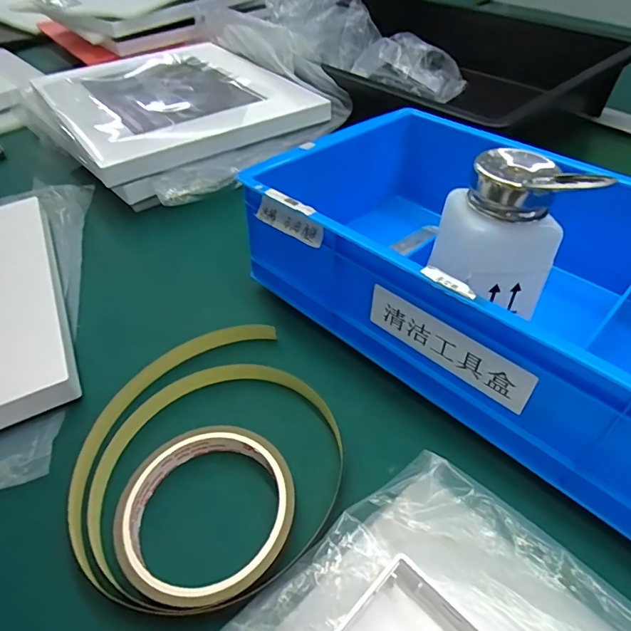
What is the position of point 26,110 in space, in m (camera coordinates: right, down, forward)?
(-0.378, -0.268, 0.614)

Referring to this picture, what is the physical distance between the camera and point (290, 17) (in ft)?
2.043

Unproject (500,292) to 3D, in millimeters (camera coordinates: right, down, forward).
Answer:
(96, -12, 244)

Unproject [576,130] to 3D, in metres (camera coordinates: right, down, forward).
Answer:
(0.330, -0.234, 0.594)

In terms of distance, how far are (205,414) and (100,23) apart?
662 millimetres

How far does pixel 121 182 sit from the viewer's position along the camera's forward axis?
0.423 meters

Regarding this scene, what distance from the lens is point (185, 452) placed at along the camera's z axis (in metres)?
0.269

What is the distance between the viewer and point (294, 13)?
2.042 feet

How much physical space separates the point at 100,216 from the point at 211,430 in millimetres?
290

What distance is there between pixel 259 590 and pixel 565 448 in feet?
0.530

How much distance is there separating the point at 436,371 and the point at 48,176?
1.469 feet

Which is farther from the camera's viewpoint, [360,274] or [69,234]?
[69,234]

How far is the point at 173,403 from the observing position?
302 mm

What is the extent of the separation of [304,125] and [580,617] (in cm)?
47.0

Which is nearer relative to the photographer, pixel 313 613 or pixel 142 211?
pixel 313 613

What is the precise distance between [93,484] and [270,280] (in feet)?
0.587

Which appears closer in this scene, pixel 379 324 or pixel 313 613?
pixel 313 613

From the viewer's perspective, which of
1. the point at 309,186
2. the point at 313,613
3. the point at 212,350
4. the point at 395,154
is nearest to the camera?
the point at 313,613

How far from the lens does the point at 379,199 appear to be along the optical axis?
44.4 cm

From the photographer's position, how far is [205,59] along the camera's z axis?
630 millimetres

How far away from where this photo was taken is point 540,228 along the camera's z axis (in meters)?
0.229

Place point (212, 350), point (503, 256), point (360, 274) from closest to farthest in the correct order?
point (503, 256), point (360, 274), point (212, 350)

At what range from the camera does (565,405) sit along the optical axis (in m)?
0.222
